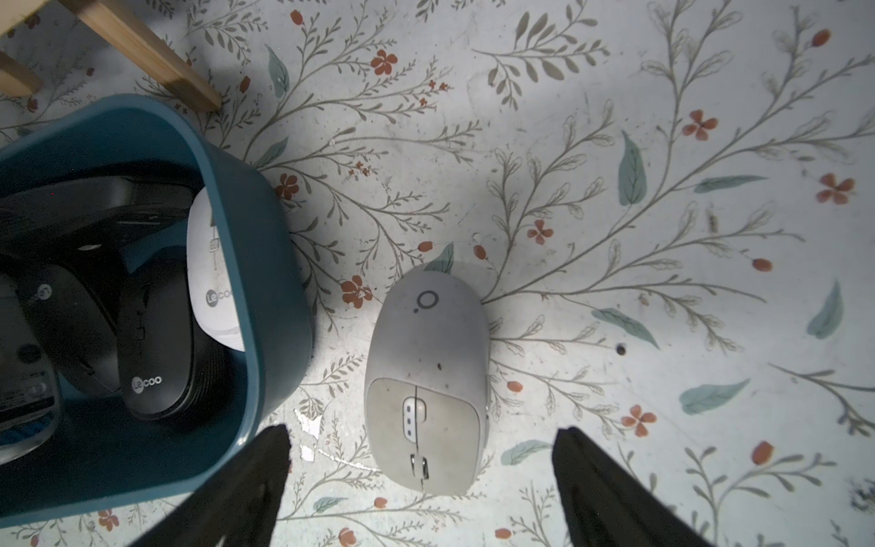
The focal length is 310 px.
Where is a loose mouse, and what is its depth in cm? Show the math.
Pixel: (426, 360)
Opposite edges: (364, 380), (488, 383)
Size in pixels = √((488 - 364)² + (383 - 380)²) = 124 px
Actual size ≈ 6.0 cm
Depth = focal length × actual size / size in pixels = 310 × 6.0 / 124 = 15.0 cm
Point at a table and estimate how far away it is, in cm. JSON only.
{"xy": [663, 142], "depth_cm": 15.4}
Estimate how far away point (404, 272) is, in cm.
18.0
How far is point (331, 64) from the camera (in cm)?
18.5
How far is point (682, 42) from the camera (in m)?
0.151
